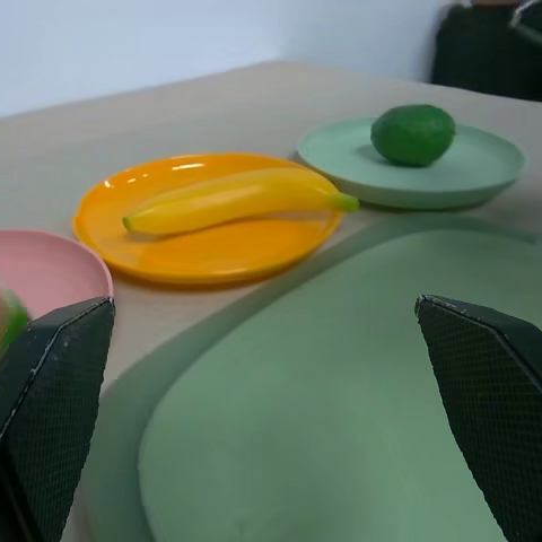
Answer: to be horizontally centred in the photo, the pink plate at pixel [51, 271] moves right.
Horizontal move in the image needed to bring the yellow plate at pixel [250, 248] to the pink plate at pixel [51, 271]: left.
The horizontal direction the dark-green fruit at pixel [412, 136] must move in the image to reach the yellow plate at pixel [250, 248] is left.
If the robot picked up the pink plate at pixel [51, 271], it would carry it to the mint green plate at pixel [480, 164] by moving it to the right in the frame.
